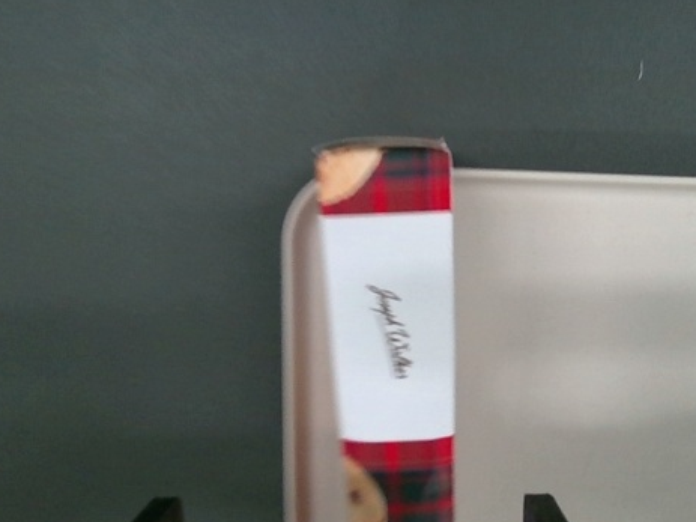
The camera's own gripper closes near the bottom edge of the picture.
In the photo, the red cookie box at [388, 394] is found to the right of the gripper.
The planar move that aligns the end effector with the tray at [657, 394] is 129 mm to the right and 1 mm up.
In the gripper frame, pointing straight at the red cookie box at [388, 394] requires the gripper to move up.
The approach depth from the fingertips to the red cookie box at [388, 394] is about 15 mm.
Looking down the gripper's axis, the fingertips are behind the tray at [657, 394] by 92 mm.
